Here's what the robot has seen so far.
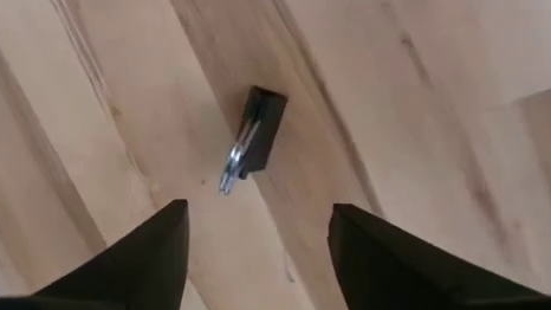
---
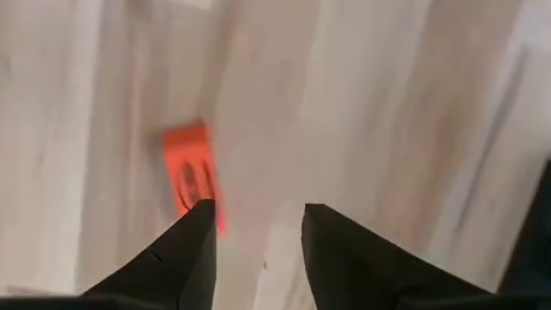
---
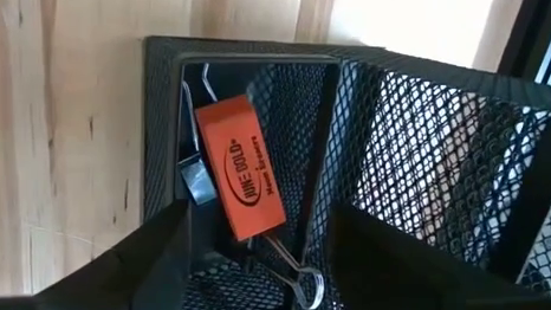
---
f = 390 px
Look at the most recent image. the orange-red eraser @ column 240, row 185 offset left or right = 0.5 cm to the left
